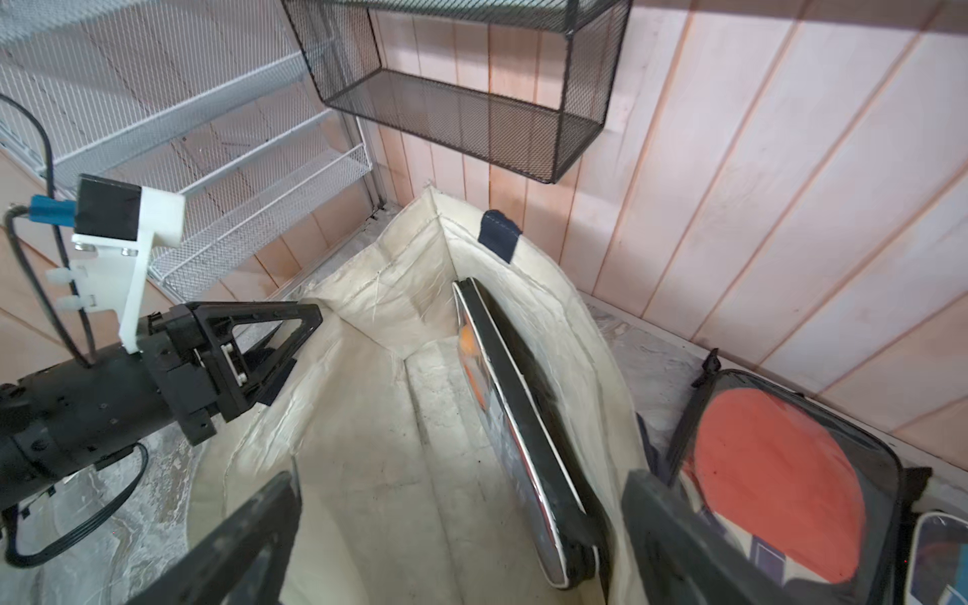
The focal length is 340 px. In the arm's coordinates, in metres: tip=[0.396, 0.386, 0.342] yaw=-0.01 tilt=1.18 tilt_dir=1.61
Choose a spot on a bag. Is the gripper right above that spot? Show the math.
Bag: at (415, 530)
Going straight down, the gripper lands at: (503, 579)
Offset right in the picture ≈ -0.087 m
Offset up in the picture ≈ 0.035 m
Picture right, in the arm's axes = (cos(yaw), sin(yaw)) = (cos(-0.01), sin(-0.01)) = (1.000, -0.010)
Picture up, in the arm's axes = (-sin(yaw), cos(yaw)) = (0.010, 1.000)
Move = offset right × picture right + offset up × picture up = -0.087 × (1.000, -0.010) + 0.035 × (0.010, 1.000) = (-0.087, 0.036) m
New position = tip + move = (0.396, 0.386) + (-0.087, 0.036) = (0.309, 0.422) m
Length of the move = √((-0.087)² + 0.036²) = 0.094 m
Lined up (within 0.02 m)? 0.094 ≥ 0.02, so no
